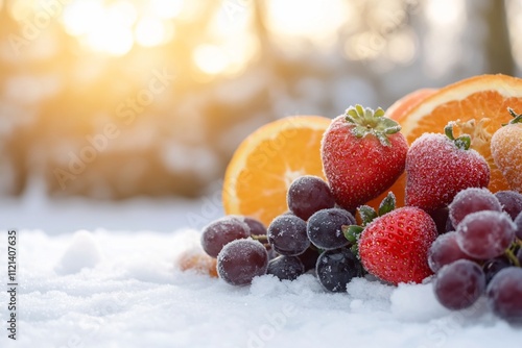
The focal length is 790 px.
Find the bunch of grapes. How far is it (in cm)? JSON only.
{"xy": [287, 240], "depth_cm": 34.5}
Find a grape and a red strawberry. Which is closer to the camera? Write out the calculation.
Grape: pixel (485, 233), depth ≈ 28.0 cm
Red strawberry: pixel (362, 155), depth ≈ 34.0 cm
Depths: 28.0 < 34.0
Closer: grape
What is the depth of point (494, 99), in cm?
36.9
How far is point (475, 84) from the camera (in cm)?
37.5
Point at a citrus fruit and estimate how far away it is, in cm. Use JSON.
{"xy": [273, 166], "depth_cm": 43.1}
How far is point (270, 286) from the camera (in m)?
0.338
